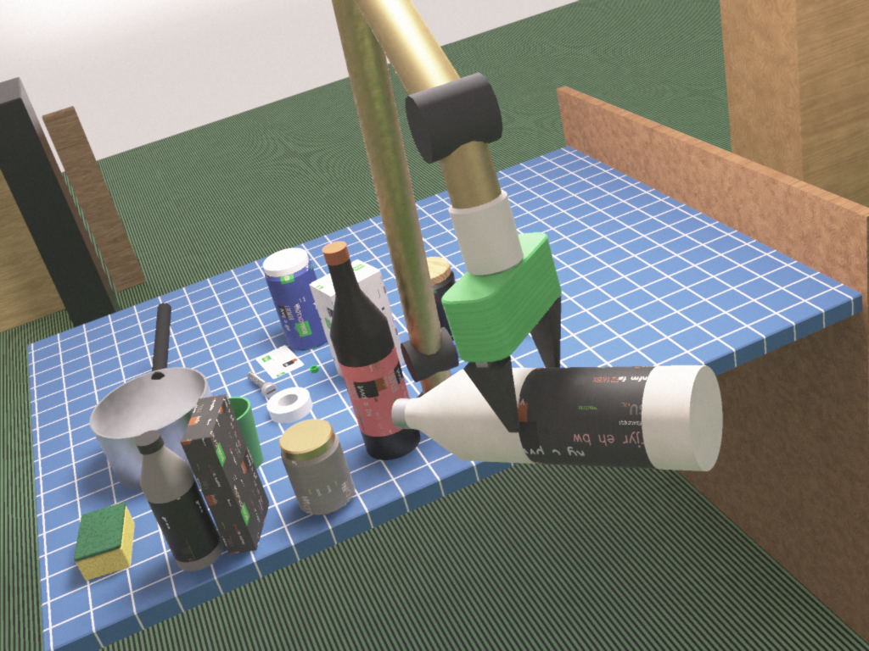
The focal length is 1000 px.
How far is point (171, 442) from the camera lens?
4.471 ft

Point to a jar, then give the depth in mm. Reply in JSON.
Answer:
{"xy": [316, 467], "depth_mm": 1221}

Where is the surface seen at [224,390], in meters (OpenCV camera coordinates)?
(-0.332, 0.103, 1.587)

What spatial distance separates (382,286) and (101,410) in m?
0.442

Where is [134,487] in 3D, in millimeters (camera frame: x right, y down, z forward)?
(-419, 227, 1400)

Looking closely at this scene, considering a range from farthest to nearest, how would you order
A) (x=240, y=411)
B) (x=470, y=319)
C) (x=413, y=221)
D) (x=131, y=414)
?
1. (x=131, y=414)
2. (x=240, y=411)
3. (x=413, y=221)
4. (x=470, y=319)

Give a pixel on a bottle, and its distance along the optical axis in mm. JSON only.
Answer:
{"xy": [177, 504], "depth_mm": 1178}

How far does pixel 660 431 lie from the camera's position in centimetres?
81.3

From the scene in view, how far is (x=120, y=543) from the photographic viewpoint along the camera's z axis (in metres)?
1.247

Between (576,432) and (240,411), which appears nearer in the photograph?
(576,432)

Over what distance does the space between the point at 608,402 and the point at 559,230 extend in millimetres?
1002

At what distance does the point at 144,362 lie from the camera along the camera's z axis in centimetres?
173.0

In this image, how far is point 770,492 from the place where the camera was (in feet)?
6.210

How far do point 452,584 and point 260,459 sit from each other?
2.828 feet

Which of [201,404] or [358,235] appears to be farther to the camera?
[358,235]

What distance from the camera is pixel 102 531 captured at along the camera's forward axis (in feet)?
4.175

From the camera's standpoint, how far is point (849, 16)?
240.3 cm

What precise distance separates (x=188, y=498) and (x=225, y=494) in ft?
0.140

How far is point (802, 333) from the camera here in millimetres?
1408
